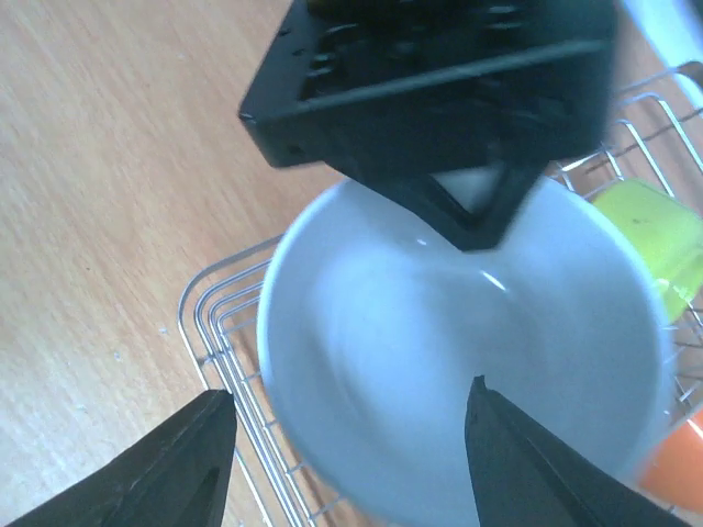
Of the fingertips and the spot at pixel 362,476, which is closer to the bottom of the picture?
The spot at pixel 362,476.
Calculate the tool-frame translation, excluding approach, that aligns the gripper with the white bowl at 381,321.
Right by 1.1 centimetres, down by 2.0 centimetres.
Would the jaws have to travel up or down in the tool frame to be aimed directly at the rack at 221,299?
Down.
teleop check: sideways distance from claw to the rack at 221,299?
Left by 8.5 centimetres.
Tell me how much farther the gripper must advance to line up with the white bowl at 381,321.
6.7 centimetres.
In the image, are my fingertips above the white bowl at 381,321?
No.
